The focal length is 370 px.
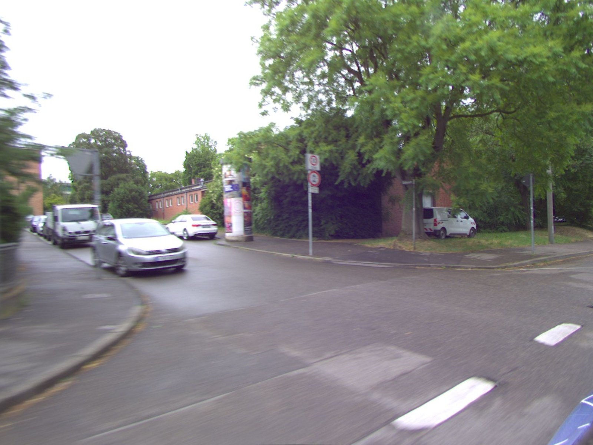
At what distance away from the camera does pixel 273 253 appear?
562 inches

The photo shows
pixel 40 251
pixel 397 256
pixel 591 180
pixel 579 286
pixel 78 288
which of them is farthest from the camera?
pixel 591 180

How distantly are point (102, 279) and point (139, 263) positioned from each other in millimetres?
1136

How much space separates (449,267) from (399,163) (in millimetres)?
4159

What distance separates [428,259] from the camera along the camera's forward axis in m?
12.4

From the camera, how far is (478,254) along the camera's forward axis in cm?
1361

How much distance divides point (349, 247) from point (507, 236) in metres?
12.2

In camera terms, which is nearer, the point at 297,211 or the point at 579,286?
the point at 579,286

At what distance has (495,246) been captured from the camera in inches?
699

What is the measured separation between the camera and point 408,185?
1551 centimetres

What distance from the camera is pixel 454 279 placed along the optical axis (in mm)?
9004

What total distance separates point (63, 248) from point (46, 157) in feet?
42.5

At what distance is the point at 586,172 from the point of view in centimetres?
2959

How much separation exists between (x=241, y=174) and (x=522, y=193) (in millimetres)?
24354

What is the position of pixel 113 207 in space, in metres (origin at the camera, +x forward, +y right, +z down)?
(50.93, -25.23, -2.07)

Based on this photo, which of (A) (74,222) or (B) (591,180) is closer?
(A) (74,222)

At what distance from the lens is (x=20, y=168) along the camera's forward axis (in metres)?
5.63

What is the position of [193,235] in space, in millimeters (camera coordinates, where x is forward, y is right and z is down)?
(21322, -5955, 716)

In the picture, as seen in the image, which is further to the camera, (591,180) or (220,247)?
(591,180)

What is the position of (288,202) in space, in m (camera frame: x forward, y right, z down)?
(20.31, -0.45, -1.08)

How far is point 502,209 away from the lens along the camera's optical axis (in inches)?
1096

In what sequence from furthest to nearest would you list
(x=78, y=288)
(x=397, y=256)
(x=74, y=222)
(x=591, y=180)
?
(x=591, y=180) → (x=74, y=222) → (x=397, y=256) → (x=78, y=288)

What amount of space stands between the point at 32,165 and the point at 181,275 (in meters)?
4.48
